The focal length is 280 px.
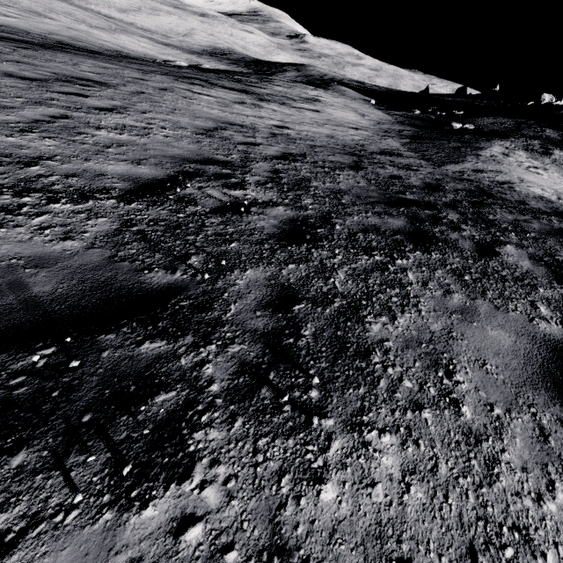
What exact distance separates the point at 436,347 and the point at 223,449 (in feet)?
6.42

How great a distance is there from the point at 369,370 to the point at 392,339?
1.55 feet

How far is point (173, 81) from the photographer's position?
10.9 metres

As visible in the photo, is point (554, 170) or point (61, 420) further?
point (554, 170)

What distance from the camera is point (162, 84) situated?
10.1 metres

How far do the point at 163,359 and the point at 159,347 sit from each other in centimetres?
10

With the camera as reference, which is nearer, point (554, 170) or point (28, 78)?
point (28, 78)

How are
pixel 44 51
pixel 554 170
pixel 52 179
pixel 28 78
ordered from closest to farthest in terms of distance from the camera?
pixel 52 179 → pixel 28 78 → pixel 44 51 → pixel 554 170

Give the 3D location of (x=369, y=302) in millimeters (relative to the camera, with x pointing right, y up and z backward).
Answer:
(882, -208, -2836)

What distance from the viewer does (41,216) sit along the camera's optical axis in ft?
9.59

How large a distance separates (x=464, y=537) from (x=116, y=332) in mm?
2362

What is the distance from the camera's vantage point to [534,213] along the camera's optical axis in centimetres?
760

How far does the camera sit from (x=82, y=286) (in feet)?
7.54

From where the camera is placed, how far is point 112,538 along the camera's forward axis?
118 centimetres

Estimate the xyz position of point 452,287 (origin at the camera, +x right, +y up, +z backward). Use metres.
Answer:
(2.07, -0.07, -3.41)

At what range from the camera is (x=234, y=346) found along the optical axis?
2.08 metres

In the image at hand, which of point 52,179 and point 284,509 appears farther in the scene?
point 52,179

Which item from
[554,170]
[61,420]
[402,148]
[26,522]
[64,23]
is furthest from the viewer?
[64,23]

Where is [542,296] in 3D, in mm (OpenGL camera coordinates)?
(3408, -190, -3678)

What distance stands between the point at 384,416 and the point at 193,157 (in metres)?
5.34

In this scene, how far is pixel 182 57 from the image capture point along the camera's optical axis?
5716cm

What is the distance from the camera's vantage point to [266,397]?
179cm

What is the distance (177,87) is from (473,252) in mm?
11184
